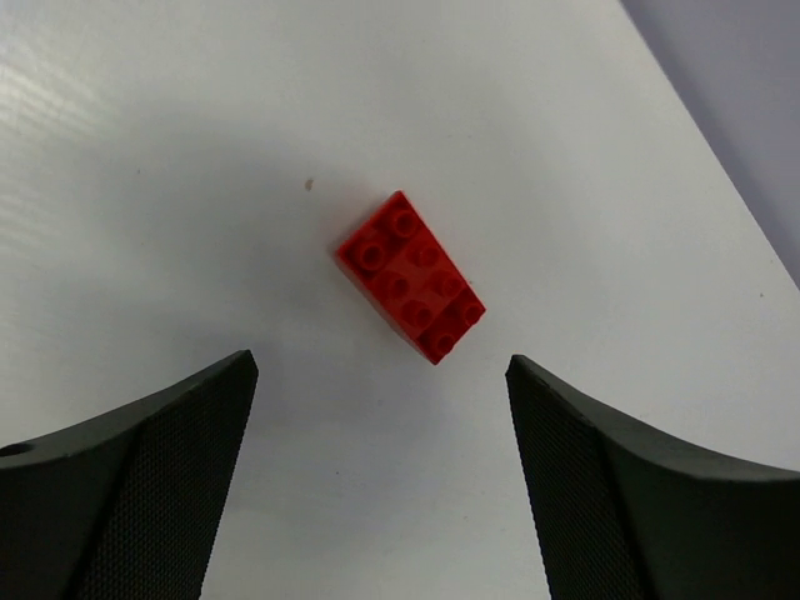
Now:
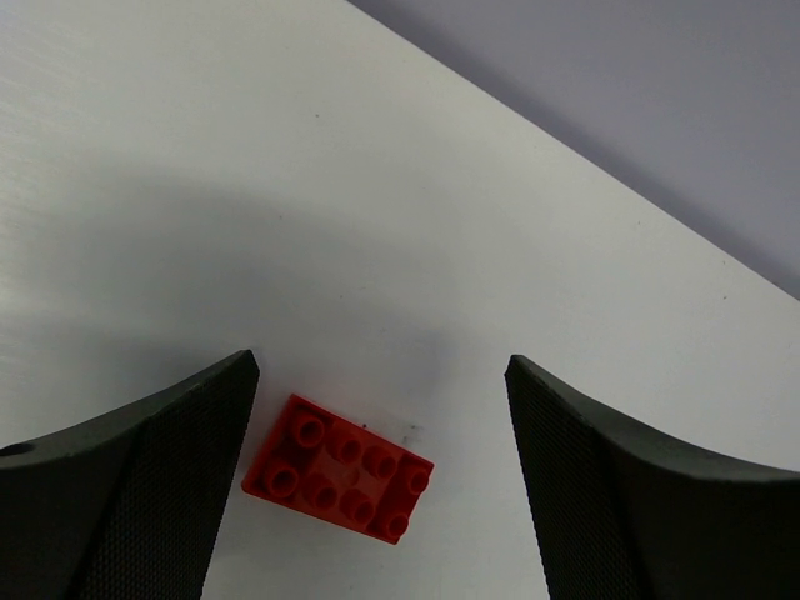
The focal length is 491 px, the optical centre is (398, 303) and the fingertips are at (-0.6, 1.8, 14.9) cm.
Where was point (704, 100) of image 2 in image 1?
out of view
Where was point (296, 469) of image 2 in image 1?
[384, 249]
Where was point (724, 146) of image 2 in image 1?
out of view
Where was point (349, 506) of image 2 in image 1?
[412, 308]
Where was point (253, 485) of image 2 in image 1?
[345, 256]
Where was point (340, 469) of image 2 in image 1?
[416, 272]
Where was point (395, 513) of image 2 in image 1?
[446, 332]
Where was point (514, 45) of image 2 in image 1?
out of view
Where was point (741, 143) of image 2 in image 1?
out of view
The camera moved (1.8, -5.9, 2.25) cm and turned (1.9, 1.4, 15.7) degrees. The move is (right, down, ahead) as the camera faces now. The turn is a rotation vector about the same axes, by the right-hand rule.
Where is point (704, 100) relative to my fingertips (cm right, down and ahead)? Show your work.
In image 1: out of view, so can't triangulate
Estimated depth ≈ 20.1 cm
Right of the camera ≈ 12.7 cm
Down from the camera ≈ -8.4 cm
From the fingertips = (right, down, depth) - fingertips = (12.7, -8.4, 20.1) - (-0.6, 1.8, 14.9) = (13.3, -10.2, 5.2) cm
Is that point where the fingertips would close? no
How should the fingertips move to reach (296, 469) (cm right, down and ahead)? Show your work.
In image 1: (384, 249)
Lens distortion: small
Corrected for the turn = (384, 249) rotated by (-1.9, -1.4, -15.7) degrees = (360, 273)
Disparity in y = 273 - 469 = -196 px
Pixels from centre = 273 - 303 = -30 px
Depth = (focal length · move down - pixels from centre · move ahead) / disparity = (491 · (-5.9) - (-30) · 2.25) / (-196) = (-2896.9 - (-67.5)) / (-196) = -2829.4 / (-196) = 14.4 cm
Right of the camera = (x - centre x) · depth / focal length = (296 - 398) · 14.4 / 491 = -3.0 cm
Down from the camera = (y - centre y) · depth / focal length = (469 - 303) · 14.4 / 491 = 4.9 cm
From the fingertips = (right, down, depth) - fingertips = (-3.0, 4.9, 14.4) - (-0.6, 1.8, 14.9) = (-2.4, 3.1, -0.5) cm
Is that point where the fingertips would close? maybe
